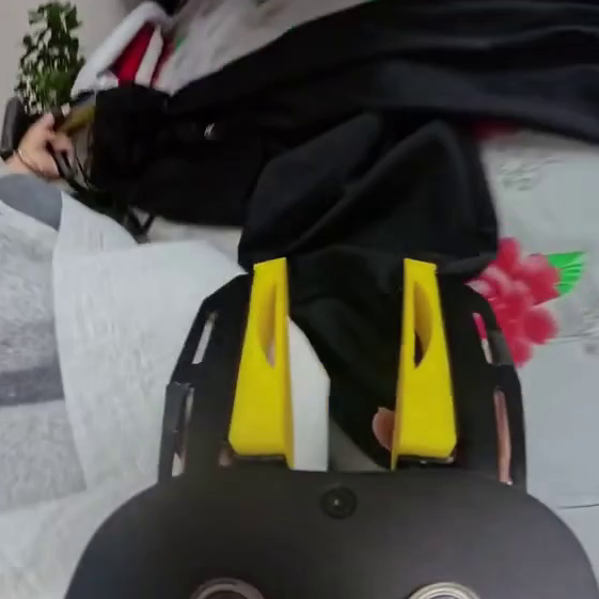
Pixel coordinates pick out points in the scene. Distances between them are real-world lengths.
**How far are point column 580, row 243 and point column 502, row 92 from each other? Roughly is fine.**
12 centimeters

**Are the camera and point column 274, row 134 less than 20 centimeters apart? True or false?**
false

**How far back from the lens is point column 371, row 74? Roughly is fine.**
20 centimeters

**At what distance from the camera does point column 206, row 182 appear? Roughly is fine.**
35 centimeters

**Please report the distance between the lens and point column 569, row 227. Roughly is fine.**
13 centimeters

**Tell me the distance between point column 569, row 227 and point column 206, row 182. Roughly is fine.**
37 centimeters

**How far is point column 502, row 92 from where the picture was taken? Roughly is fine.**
15 centimeters

